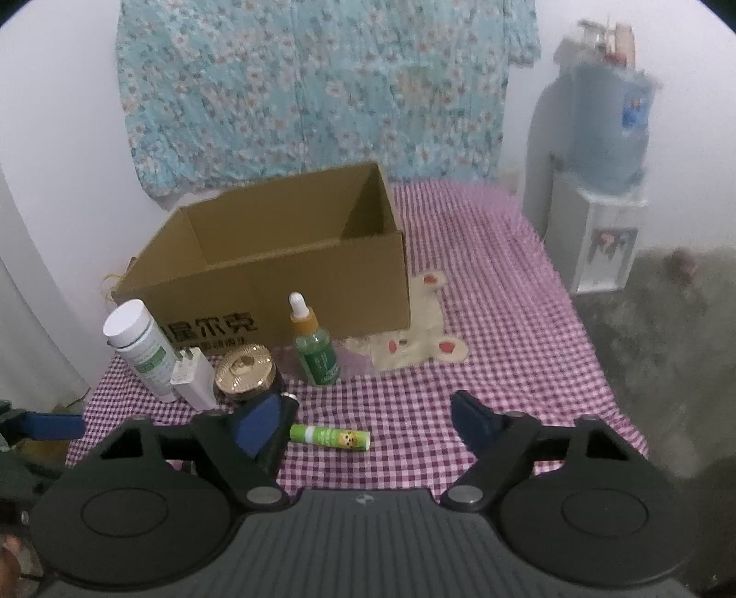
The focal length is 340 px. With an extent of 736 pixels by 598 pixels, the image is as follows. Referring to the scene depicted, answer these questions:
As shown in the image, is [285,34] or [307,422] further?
[285,34]

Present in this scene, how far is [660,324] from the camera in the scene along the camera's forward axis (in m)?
0.800

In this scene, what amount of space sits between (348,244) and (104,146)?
3.374 ft

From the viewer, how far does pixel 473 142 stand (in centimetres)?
89.1

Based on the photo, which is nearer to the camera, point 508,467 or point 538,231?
point 508,467

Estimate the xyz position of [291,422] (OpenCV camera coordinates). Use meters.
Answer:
(-0.059, 0.088, 0.265)

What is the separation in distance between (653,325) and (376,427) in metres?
1.053

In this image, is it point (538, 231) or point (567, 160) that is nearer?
point (567, 160)

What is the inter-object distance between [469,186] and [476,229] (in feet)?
0.483

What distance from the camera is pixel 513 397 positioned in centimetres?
25.6

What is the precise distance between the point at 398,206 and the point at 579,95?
0.700 metres

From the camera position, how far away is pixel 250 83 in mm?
791

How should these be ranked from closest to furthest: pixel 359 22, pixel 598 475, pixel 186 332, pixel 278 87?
pixel 598 475 → pixel 186 332 → pixel 359 22 → pixel 278 87

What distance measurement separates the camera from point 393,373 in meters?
0.299

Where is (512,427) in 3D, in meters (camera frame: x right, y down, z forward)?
(0.040, 0.031, 0.083)

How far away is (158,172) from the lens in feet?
3.125

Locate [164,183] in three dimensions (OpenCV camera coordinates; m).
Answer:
(-0.690, -0.447, 0.982)

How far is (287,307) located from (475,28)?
924 millimetres

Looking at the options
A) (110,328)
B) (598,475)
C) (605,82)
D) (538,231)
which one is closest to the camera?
(598,475)

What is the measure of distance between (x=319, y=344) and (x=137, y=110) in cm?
114.5

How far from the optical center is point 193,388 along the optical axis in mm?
275

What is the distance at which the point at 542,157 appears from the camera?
0.905 m

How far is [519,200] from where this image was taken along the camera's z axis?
39.97 inches
